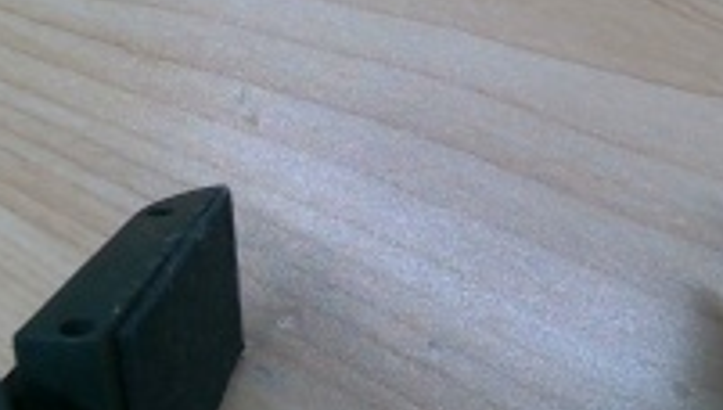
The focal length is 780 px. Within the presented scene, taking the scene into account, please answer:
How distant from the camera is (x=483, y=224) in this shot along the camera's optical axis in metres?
0.137

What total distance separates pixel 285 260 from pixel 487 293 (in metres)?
0.035

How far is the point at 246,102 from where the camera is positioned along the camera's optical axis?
0.502ft

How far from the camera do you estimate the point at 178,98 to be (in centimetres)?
15.5

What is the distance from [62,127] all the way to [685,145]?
117 millimetres

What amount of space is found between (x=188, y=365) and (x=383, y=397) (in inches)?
1.91

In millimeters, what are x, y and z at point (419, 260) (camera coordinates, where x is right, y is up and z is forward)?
(10, -10, 135)

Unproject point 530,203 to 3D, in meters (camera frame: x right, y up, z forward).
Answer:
(0.030, 0.000, 0.137)

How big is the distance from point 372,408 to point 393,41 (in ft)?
0.237

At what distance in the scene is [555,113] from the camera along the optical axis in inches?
5.71

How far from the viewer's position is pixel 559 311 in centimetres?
12.8

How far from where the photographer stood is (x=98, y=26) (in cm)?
16.5

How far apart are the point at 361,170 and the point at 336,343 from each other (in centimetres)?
3.2

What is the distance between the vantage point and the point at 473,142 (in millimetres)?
144

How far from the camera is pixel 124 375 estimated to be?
2.71 inches

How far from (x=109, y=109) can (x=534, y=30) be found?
84mm

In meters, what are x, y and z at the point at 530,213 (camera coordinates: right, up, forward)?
(0.030, -0.002, 0.137)

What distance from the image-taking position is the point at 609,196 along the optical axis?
13.6cm
